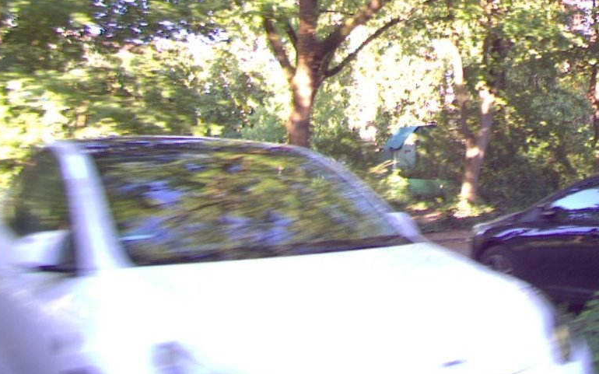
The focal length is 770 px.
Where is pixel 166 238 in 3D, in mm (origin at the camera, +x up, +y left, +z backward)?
(-332, 879, -5496)

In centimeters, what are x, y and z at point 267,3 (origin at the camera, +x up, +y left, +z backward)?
(294, 50, -1297)

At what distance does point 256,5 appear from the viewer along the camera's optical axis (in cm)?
1326

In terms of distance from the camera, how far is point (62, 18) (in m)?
12.7

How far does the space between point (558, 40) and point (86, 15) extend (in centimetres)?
868

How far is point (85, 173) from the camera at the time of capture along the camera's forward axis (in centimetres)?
365

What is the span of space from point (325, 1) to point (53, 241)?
26.7 meters

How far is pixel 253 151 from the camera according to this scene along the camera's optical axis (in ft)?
13.7

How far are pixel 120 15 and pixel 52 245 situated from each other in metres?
11.8

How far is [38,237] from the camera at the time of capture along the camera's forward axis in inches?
155

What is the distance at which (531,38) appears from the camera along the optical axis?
16.6m

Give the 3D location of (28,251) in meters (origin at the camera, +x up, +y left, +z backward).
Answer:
(-0.28, 1.24, -3.89)

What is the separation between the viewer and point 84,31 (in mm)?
12949

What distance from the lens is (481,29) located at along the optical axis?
19.1 m

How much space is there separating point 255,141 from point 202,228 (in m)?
0.80

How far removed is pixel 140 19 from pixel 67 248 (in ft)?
32.8

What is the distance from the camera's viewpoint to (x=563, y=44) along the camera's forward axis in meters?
14.7
